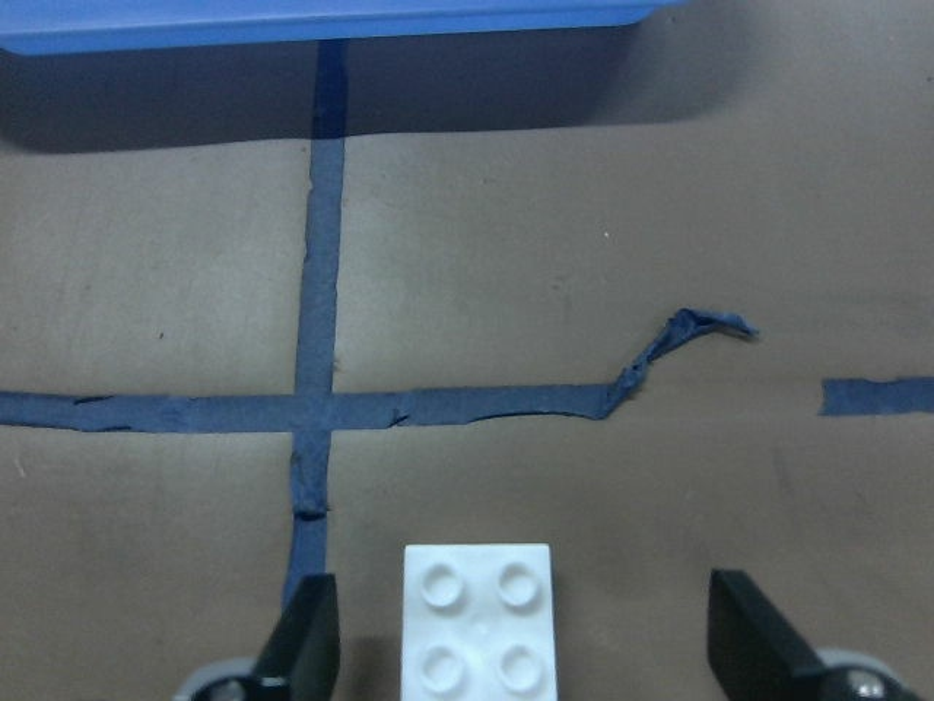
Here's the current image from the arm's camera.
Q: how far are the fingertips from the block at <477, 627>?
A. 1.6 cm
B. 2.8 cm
A
